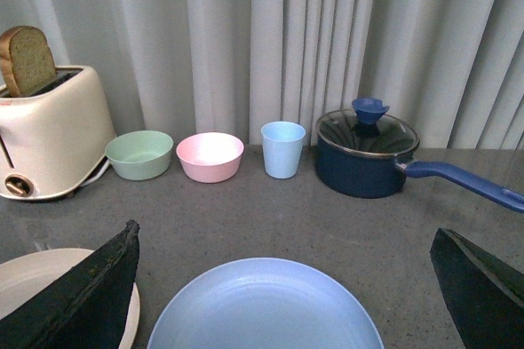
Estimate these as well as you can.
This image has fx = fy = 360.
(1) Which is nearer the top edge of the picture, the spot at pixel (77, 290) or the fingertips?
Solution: the fingertips
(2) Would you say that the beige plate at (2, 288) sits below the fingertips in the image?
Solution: yes
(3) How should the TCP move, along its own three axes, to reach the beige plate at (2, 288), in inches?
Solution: left: 11.6 inches, then down: 10.1 inches, then forward: 7.6 inches
